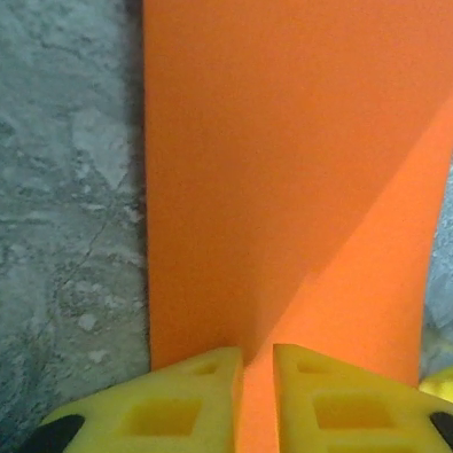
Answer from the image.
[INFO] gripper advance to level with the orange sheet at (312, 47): 0.012 metres.
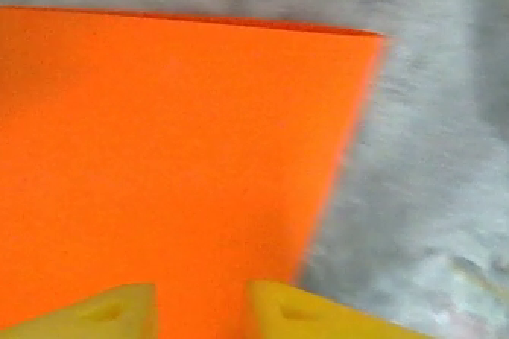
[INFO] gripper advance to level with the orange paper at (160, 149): 0.048 metres.
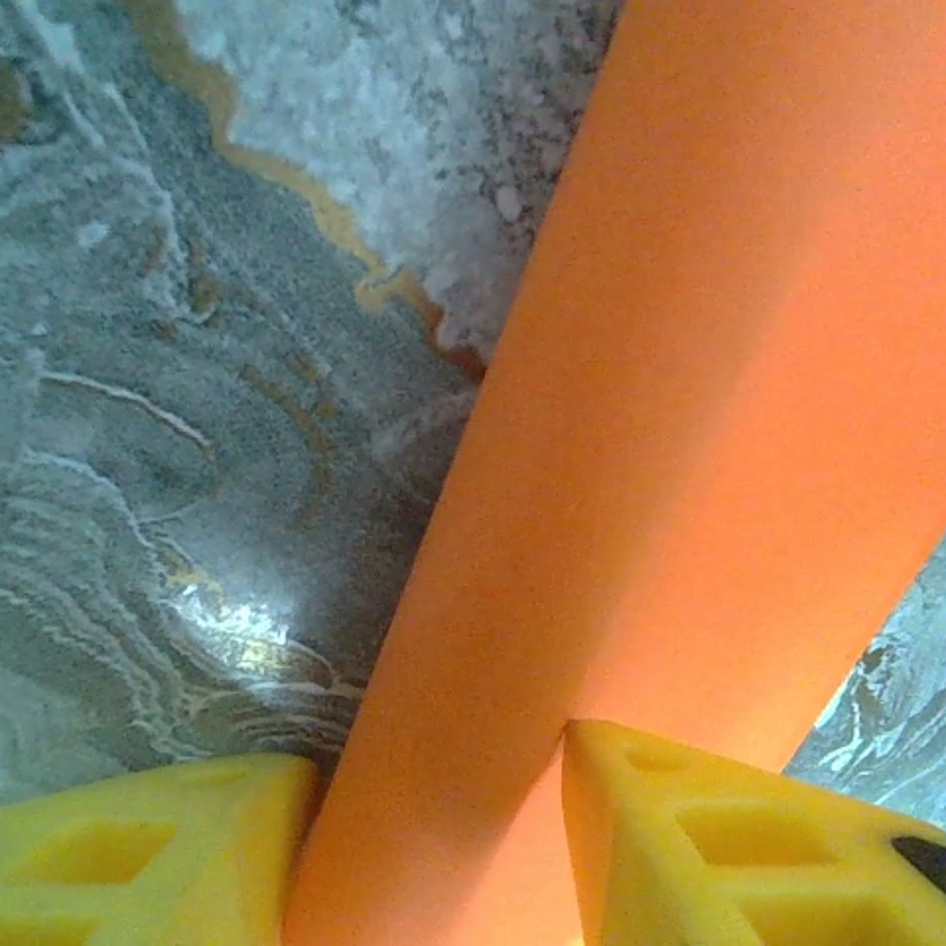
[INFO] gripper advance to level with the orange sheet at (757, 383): 0.011 metres.
